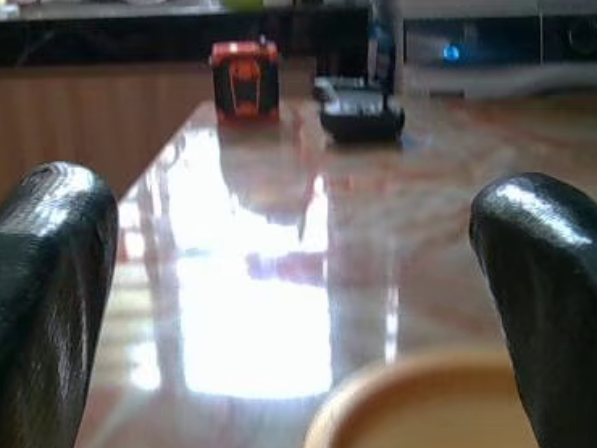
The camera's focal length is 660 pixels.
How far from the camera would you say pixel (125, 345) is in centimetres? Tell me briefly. Approximately 32.1 cm.
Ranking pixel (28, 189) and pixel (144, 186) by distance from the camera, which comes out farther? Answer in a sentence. Pixel (144, 186) is the farther one.
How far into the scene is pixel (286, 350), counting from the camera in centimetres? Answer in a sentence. The depth is 31.6 cm.
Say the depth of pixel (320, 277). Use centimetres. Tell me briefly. Maybe 38.1 cm.
